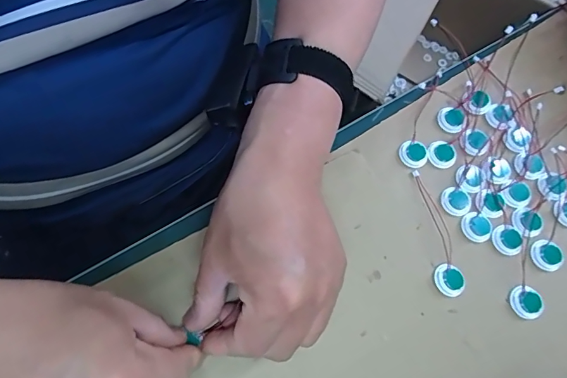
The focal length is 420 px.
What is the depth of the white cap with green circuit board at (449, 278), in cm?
31.3
